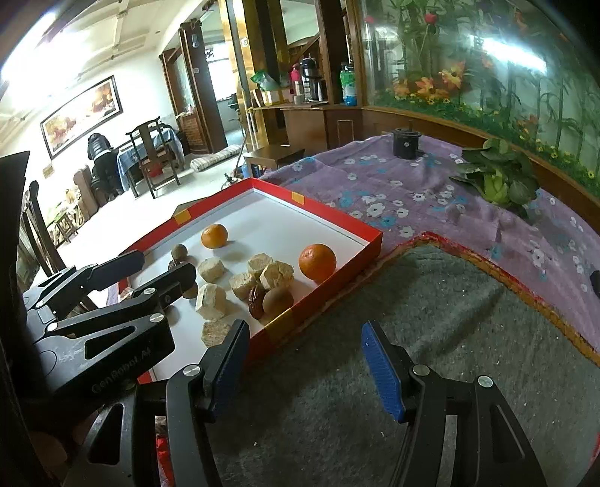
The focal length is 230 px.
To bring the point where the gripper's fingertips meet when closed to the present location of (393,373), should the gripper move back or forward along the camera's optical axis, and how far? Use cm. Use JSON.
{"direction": "back", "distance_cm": 5.7}

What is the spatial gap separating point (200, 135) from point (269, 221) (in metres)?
3.906

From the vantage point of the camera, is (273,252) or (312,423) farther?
(273,252)

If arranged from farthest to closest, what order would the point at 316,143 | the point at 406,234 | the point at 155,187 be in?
the point at 155,187
the point at 316,143
the point at 406,234

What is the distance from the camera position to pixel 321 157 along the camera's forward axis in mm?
441

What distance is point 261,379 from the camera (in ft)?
0.519

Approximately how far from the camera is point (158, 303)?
0.105 metres

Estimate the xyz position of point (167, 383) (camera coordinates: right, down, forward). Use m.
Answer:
(-0.046, 0.040, 0.062)

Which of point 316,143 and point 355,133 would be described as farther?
point 316,143

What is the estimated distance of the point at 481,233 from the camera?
9.59 inches

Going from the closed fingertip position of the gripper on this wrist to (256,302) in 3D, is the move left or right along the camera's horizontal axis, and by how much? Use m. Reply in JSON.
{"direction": "left", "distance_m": 0.041}

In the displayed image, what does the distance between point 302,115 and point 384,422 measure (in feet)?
5.524

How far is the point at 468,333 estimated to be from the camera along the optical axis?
15.9cm

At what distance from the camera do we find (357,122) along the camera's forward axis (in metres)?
1.245

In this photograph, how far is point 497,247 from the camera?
0.220 meters

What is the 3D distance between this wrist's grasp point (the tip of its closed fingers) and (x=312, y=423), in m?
0.070

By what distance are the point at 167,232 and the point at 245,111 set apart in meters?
2.026

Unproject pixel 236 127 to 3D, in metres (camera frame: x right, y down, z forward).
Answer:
(-1.297, -2.742, 3.815)

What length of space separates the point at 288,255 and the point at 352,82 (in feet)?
4.671

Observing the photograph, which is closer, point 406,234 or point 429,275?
point 429,275

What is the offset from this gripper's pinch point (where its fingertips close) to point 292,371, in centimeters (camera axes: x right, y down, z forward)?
(-0.9, 4.2, 3.2)

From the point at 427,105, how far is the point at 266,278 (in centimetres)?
134.9

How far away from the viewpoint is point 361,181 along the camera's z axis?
36.9cm

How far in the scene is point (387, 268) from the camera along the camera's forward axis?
22.0 cm

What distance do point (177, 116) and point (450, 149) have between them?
15.678 feet

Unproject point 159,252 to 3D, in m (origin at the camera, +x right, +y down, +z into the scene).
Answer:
(-0.210, -0.021, 0.293)

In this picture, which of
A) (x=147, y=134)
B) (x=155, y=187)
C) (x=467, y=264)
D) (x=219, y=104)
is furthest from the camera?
(x=219, y=104)
